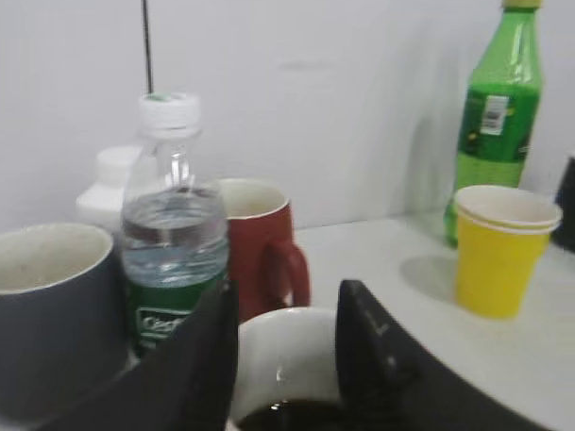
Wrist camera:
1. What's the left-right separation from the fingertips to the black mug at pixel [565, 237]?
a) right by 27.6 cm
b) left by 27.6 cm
a) right by 27.6 cm
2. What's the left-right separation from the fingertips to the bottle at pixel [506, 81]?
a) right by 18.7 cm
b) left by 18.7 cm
a) right by 18.7 cm
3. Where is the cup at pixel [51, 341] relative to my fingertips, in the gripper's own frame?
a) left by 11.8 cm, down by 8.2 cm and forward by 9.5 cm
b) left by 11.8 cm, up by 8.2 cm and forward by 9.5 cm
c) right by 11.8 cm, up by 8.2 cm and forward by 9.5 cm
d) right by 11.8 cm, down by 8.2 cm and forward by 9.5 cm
a) left by 11.8 cm, down by 8.2 cm and forward by 9.5 cm
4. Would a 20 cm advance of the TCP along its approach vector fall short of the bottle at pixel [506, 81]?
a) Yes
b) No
a) Yes
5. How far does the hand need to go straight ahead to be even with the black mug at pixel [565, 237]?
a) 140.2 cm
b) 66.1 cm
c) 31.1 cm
c) 31.1 cm
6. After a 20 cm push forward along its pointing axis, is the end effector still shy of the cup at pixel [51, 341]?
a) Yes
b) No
b) No
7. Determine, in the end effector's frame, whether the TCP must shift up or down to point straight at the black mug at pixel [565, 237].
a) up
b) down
b) down
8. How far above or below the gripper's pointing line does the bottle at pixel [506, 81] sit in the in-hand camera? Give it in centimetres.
Up by 1.9 cm.
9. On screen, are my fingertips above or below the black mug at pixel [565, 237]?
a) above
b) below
b) below
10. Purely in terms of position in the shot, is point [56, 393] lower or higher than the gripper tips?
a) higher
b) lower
b) lower
